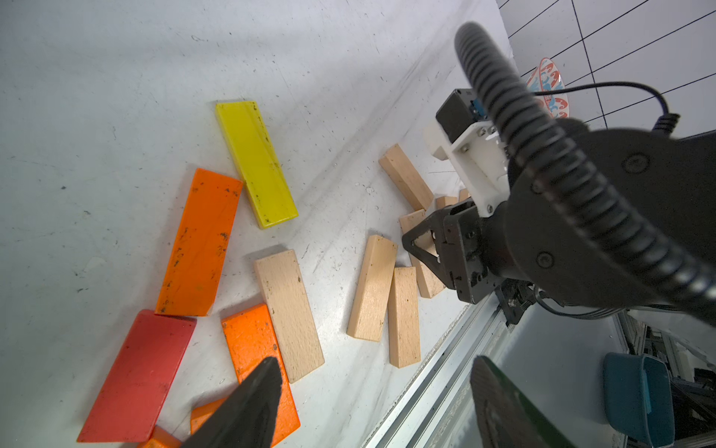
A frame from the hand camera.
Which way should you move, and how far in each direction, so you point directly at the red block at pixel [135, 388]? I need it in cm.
13.0cm left; 4.9cm down.
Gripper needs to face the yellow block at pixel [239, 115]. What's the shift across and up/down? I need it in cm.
9.6cm left; 7.2cm up.
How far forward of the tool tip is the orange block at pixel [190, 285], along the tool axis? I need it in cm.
6.2cm.
